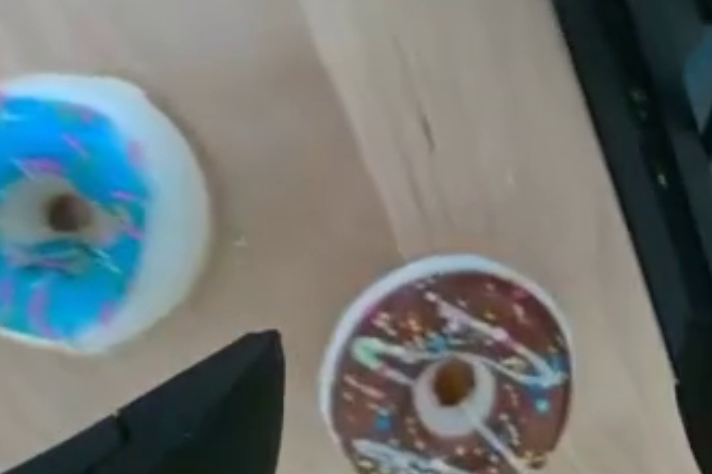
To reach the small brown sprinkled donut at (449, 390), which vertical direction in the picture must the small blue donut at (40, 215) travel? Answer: down
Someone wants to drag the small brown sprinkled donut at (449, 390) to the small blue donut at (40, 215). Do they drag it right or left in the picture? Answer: left
